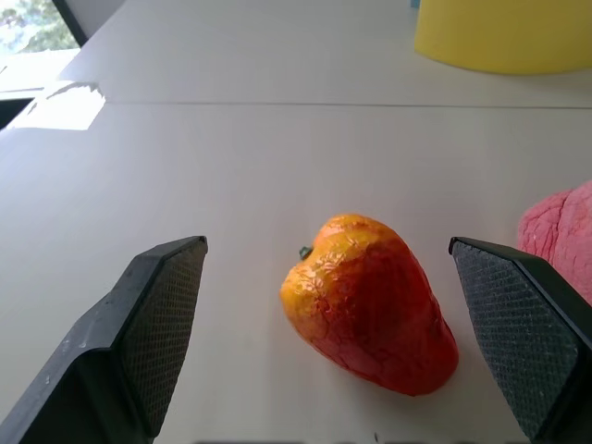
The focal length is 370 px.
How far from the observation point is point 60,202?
22.7 centimetres

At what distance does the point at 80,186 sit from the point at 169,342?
0.664 feet

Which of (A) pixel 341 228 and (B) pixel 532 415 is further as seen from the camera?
(A) pixel 341 228

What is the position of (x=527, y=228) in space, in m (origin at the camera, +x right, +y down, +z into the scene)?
(0.098, 0.002, 0.152)

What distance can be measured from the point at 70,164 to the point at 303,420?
0.230 meters

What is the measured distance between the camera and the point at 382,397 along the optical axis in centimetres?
13.3

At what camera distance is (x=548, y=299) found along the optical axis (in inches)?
2.52

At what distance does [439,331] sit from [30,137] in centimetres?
31.7

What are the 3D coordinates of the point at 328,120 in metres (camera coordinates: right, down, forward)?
(0.023, -0.072, 0.253)

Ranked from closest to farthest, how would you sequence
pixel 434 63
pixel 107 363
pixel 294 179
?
1. pixel 107 363
2. pixel 294 179
3. pixel 434 63

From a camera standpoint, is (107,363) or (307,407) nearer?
(107,363)

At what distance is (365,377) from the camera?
124mm

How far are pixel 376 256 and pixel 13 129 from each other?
0.320m

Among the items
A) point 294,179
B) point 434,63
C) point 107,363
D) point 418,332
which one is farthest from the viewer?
point 434,63

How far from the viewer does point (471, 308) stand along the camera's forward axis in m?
0.094

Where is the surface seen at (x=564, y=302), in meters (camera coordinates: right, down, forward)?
(0.047, 0.014, 0.063)

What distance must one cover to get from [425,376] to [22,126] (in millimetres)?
339

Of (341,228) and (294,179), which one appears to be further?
(294,179)

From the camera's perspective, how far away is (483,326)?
0.286 ft

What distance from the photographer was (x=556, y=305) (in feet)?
0.205

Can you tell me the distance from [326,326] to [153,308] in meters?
0.062

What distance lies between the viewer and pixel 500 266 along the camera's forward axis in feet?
0.256

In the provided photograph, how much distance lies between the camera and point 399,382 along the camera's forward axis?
12.1 cm
